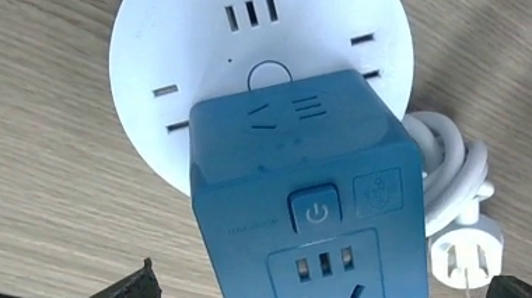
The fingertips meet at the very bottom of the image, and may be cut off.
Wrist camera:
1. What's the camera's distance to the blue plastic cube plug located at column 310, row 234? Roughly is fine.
roughly 146 millimeters
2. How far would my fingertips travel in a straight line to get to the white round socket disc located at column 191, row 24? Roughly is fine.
roughly 91 millimeters
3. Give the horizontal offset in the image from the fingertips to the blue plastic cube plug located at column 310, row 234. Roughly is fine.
left: 4 millimeters
